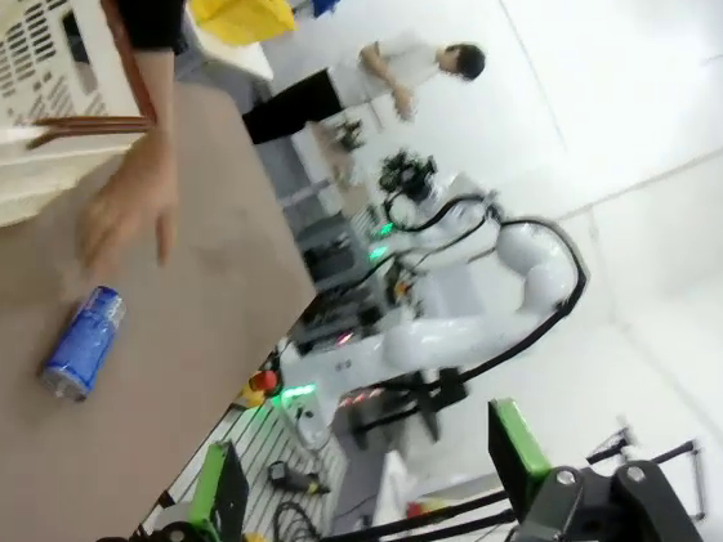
Can you tell me which is farther away, the spot at 549,419 or the spot at 223,388?
the spot at 549,419

Depth estimate for the spot at 321,510, please. [centimeters]
roughly 106cm

how far the spot at 223,388 from the spot at 397,267
[centimeters]
roughly 210cm

Determine the additional camera distance of the spot at 397,267 over the spot at 138,280. [centimeters]
roughly 218cm

please estimate depth for the spot at 462,434
[centimeters]
roughly 393cm

Where along the depth axis is the spot at 406,259, counting from the camera, in centimeters?
roughly 277cm

